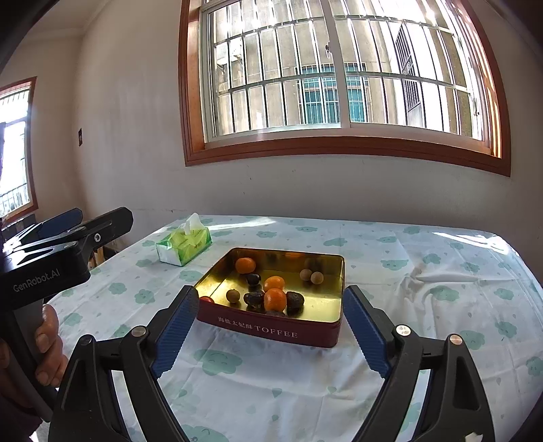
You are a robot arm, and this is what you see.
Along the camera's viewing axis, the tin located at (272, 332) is 0.264 m out.
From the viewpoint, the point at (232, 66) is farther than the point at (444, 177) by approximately 0.337 m.
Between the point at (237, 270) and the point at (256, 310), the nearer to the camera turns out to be the point at (256, 310).
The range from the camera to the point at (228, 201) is 0.962 m.
